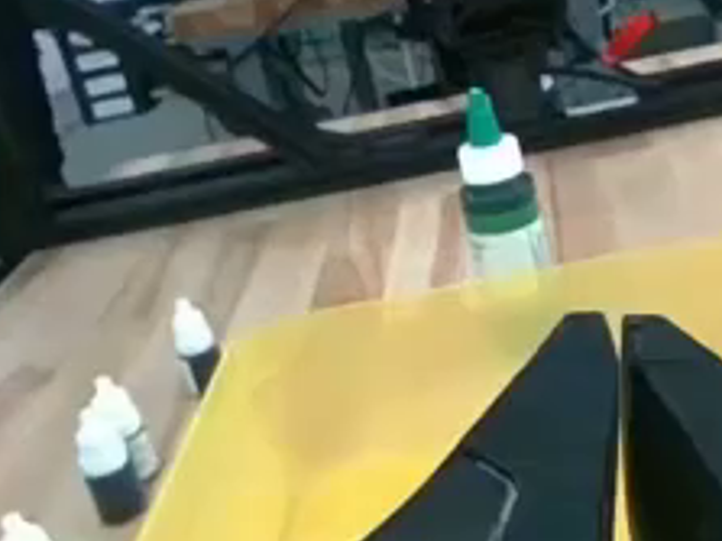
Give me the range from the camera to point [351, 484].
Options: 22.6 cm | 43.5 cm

43.5 cm

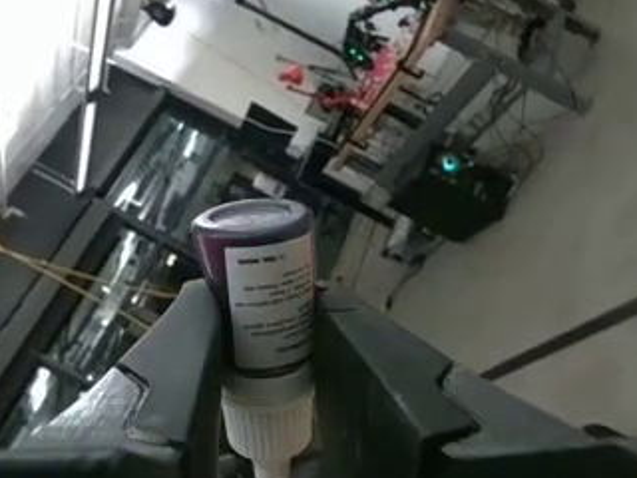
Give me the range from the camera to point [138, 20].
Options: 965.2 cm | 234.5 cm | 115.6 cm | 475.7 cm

475.7 cm

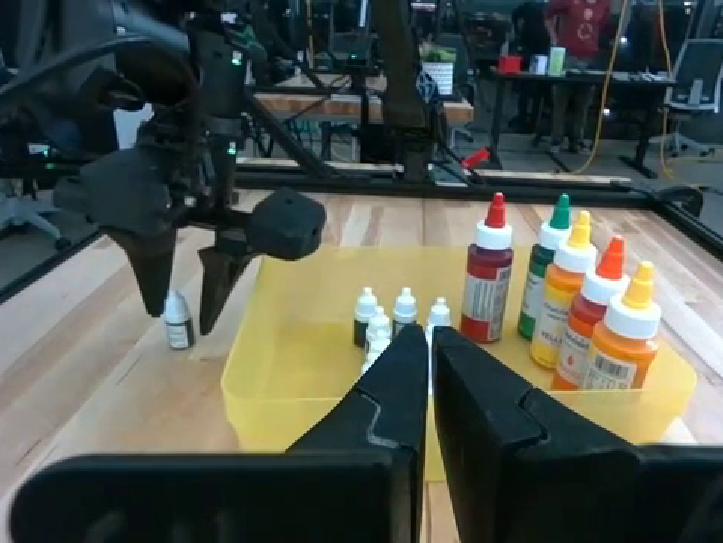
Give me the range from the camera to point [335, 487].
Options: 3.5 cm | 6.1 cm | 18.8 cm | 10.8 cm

3.5 cm

